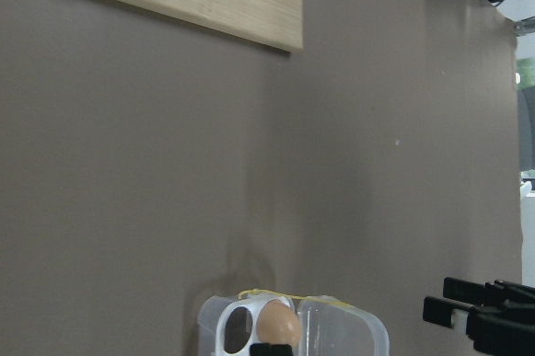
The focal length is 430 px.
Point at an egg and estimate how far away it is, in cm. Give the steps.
Position in the image: (278, 323)
Endpoints: (258, 320), (300, 325)
Apparent size = √((300 − 258)² + (325 − 320)²) = 42 px
Real size ≈ 4.0 cm
Depth = focal length × real size ÷ apparent size = 430 × 4.0 ÷ 42 = 41.0 cm
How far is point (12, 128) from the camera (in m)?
0.294
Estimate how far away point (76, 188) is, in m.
0.323
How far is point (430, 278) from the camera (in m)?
0.749
